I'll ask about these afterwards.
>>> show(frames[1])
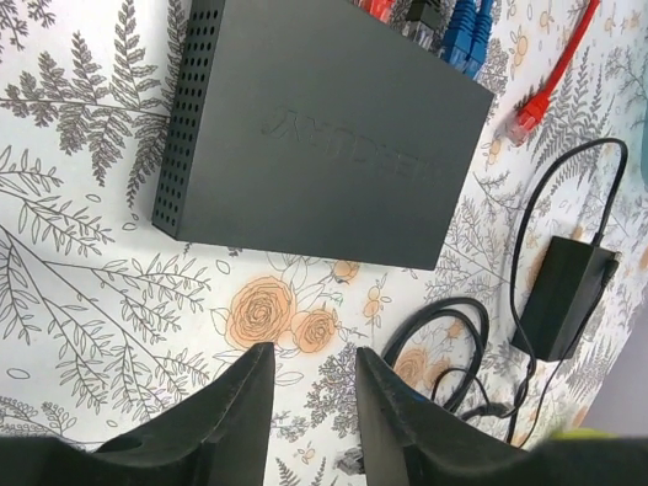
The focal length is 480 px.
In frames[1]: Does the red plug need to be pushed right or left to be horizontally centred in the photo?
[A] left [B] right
A
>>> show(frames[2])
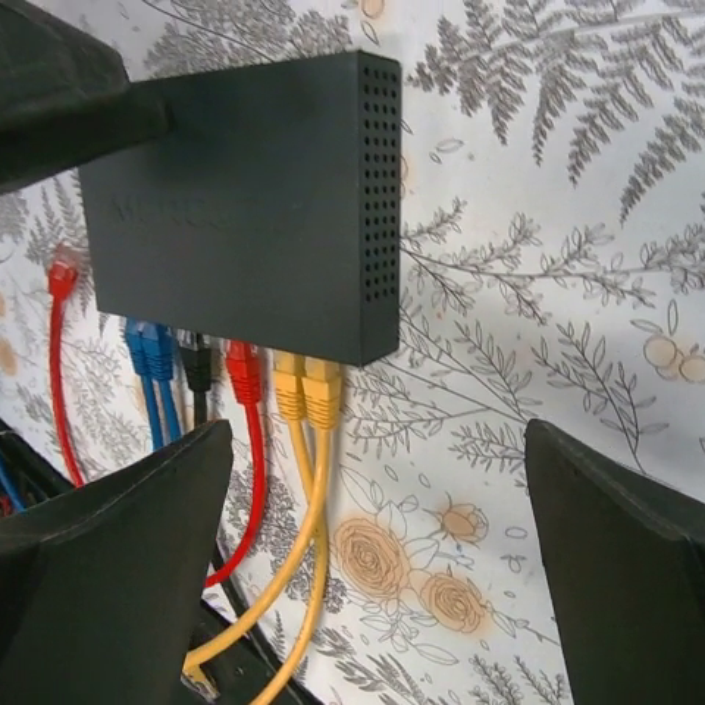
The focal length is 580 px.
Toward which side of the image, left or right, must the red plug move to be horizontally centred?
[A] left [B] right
B
